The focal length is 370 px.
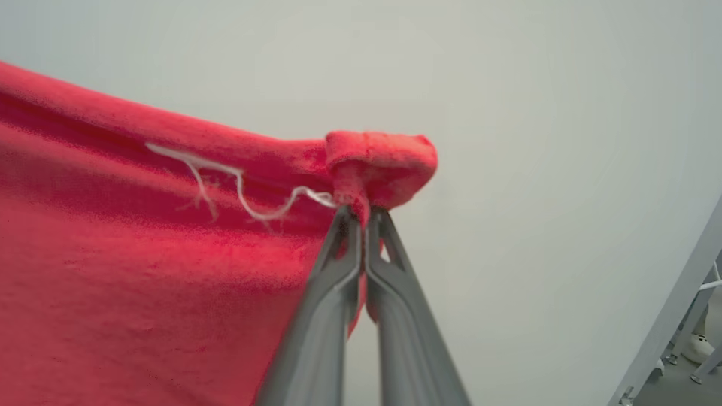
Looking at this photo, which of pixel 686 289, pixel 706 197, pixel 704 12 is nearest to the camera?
pixel 704 12

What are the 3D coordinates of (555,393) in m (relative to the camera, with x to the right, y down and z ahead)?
(0.277, 0.272, 0.547)

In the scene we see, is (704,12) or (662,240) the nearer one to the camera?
(704,12)

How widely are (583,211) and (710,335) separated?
5.565 ft

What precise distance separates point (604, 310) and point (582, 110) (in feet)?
0.859

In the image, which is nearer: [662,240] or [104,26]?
[662,240]

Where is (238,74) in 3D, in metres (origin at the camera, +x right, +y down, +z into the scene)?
(-0.163, -0.171, 0.474)

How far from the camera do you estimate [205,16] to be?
1.492ft

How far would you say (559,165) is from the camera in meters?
0.432

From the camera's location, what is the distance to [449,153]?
454 millimetres

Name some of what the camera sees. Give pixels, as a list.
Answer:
- loose white thread [238,187]

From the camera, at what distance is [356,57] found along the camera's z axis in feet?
1.437

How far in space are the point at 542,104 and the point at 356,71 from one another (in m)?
0.217

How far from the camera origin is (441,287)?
0.522 metres

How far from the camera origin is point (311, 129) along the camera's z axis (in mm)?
479

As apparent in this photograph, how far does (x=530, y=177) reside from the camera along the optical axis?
443 mm

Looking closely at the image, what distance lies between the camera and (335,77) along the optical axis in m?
0.451

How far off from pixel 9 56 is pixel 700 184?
96.5 cm
